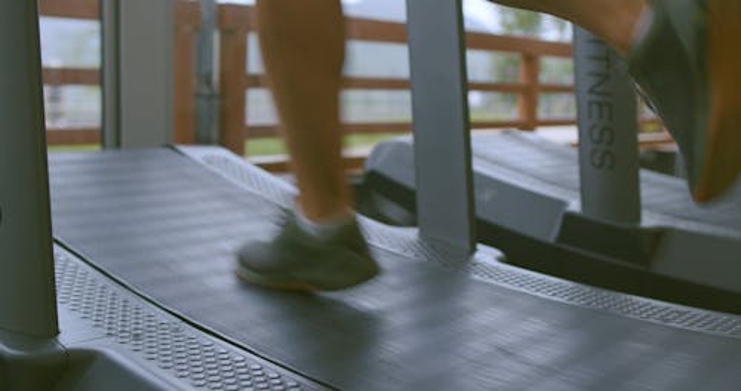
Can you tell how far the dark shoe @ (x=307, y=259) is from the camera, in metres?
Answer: That's 2.351m.
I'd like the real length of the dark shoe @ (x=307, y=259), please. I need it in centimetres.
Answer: I'd put the dark shoe @ (x=307, y=259) at 25.4cm.
